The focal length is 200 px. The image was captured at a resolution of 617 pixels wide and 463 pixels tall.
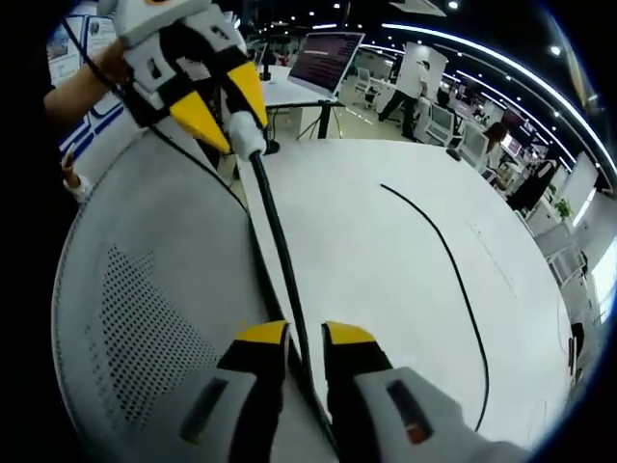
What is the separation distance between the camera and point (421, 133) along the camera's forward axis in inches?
106.95

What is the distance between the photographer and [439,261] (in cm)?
36.3

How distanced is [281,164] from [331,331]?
47.6 cm

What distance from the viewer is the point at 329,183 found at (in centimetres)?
47.4

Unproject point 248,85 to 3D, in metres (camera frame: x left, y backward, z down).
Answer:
(0.038, -0.100, -0.095)

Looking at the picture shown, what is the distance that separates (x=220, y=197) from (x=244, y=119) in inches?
8.03

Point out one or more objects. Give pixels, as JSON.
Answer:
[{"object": "black cable", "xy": [276, 232]}]

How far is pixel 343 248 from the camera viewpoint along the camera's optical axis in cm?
35.7

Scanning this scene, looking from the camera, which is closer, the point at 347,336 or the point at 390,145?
the point at 347,336

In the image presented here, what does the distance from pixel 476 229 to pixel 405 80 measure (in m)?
3.511

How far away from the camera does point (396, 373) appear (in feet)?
0.182

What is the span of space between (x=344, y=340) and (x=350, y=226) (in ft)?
1.054

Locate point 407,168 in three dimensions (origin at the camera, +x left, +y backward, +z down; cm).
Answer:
(-33.5, -60.5, -22.2)

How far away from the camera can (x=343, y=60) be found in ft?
1.399

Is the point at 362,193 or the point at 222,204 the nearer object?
the point at 222,204

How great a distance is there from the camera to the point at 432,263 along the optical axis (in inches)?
14.12

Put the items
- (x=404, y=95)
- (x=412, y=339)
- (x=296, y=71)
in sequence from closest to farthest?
(x=412, y=339)
(x=296, y=71)
(x=404, y=95)

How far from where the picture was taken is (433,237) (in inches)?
16.06
